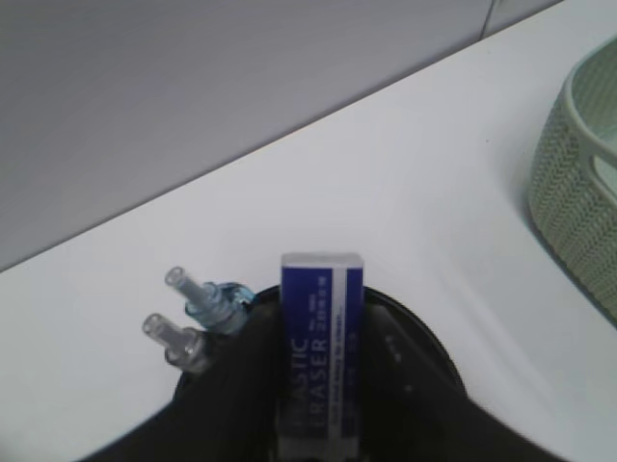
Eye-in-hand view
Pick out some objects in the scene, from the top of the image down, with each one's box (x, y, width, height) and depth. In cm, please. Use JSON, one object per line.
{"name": "light green basket", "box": [528, 37, 89, 284], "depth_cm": 21.0}
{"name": "clear plastic bottle", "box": [165, 267, 90, 68], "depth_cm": 12.6}
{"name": "black round container", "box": [174, 286, 291, 111], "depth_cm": 14.3}
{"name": "clear plastic bottle", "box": [143, 314, 69, 60], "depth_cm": 12.0}

